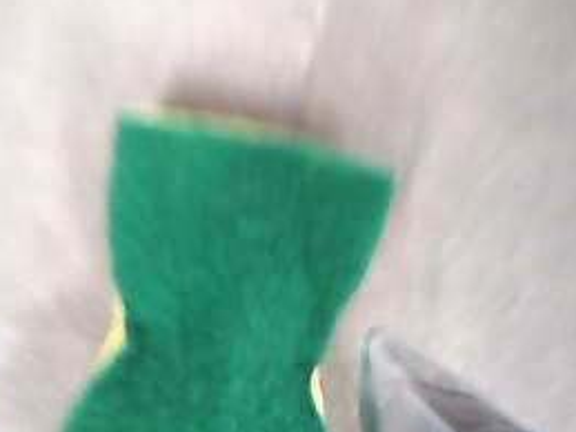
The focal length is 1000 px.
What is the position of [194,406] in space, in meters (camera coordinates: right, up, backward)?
(-0.021, -0.043, -0.230)

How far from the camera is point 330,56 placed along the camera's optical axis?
0.890 feet

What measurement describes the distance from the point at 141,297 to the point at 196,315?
0.61 inches

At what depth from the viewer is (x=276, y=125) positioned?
0.27m

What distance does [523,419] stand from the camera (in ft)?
0.88

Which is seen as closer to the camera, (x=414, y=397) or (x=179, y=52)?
(x=414, y=397)

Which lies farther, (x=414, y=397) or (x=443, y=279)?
(x=443, y=279)

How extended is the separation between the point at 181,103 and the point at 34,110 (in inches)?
1.59

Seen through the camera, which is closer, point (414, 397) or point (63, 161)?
point (414, 397)

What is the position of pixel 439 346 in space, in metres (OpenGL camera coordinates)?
(0.039, -0.033, -0.267)

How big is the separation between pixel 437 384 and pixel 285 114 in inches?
6.23

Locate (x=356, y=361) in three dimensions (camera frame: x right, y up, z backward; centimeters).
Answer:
(1.8, -3.8, -26.7)

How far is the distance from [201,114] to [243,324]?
0.07 meters

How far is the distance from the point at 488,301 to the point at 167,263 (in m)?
0.09

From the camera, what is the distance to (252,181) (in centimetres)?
22.9

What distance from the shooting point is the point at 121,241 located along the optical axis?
23.8cm

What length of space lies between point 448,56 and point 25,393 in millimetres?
144

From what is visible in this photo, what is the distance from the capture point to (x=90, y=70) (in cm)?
26.9

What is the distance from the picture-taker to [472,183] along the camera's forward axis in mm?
270

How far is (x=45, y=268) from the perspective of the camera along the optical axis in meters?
0.27

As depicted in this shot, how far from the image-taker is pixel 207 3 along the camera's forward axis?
271 millimetres
